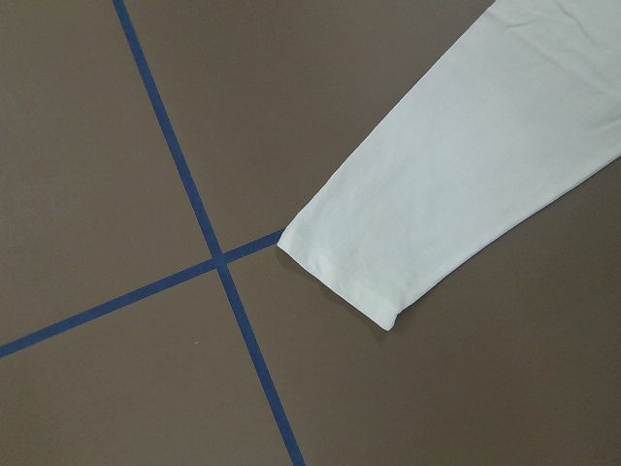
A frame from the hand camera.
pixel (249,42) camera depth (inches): 17.0
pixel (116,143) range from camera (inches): 16.8
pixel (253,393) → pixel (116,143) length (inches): 10.4
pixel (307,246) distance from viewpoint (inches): 16.0
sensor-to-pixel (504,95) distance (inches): 16.4
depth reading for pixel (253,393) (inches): 15.6
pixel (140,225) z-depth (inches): 16.4
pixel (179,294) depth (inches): 16.1
